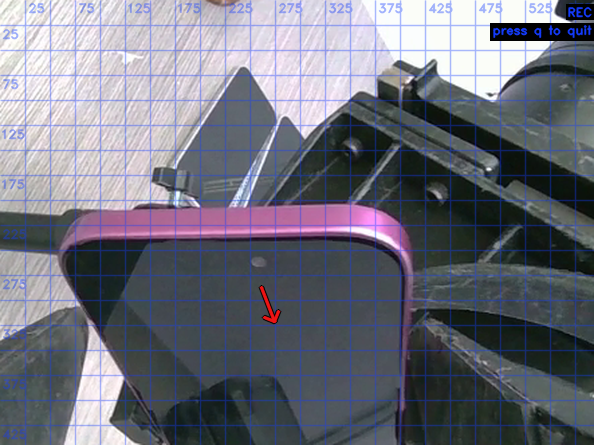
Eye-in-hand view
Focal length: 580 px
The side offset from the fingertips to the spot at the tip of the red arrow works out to 0.007 meters to the right.
